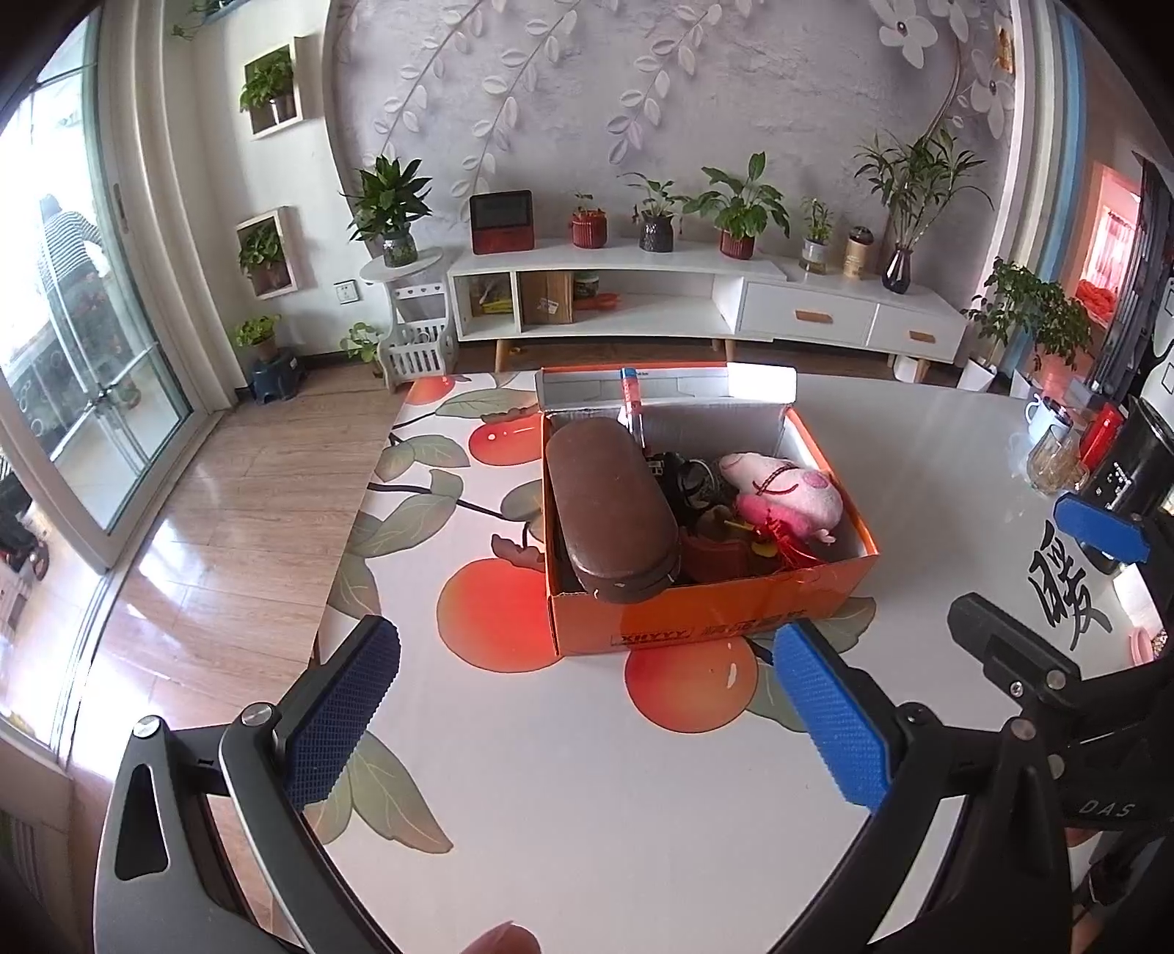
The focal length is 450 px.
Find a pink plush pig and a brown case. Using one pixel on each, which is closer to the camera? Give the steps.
Pink plush pig: pixel (781, 489), depth ≈ 29.5 cm
Brown case: pixel (609, 507), depth ≈ 25.4 cm
Compare the depths: 25.4 < 29.5
Closer to the camera: brown case
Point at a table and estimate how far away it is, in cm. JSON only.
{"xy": [587, 808], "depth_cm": 23.5}
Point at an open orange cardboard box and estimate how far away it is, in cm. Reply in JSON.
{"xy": [704, 624], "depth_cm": 28.8}
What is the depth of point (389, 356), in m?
1.345
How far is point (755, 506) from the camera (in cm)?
28.5
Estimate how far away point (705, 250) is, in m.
1.251
